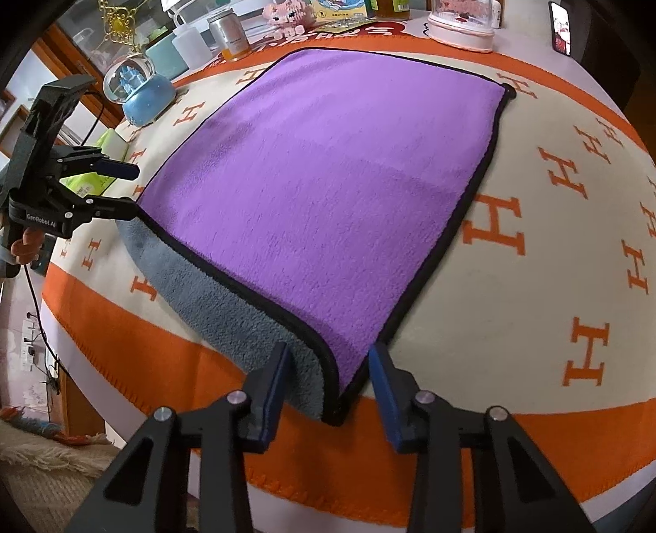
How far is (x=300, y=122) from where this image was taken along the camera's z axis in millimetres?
199

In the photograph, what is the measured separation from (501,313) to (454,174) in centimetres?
9.6

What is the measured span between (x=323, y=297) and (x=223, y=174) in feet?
0.466

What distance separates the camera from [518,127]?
0.529 feet

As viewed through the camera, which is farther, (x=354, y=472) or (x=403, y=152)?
(x=403, y=152)

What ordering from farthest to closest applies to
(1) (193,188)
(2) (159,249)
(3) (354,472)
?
(1) (193,188) → (2) (159,249) → (3) (354,472)

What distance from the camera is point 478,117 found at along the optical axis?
16.5 centimetres

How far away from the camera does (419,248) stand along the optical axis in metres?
0.140

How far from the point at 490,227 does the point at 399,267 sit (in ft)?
0.228

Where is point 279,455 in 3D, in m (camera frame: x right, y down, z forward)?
(-0.029, 0.111, 0.118)

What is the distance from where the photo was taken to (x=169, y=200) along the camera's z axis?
205 mm

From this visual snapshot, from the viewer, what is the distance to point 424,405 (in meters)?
0.065

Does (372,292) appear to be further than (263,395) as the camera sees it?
Yes

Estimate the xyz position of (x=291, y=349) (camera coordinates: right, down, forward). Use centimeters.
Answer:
(-1.9, 4.2, 12.4)

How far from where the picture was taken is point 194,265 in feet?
0.535

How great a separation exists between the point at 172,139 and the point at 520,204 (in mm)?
386

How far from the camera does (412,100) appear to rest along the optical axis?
0.184m

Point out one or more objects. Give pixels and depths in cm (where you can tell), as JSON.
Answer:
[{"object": "pink-based dome", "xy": [461, 21]}, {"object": "blue snow globe", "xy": [140, 93]}, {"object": "towel", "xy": [320, 192], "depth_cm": 16.7}]
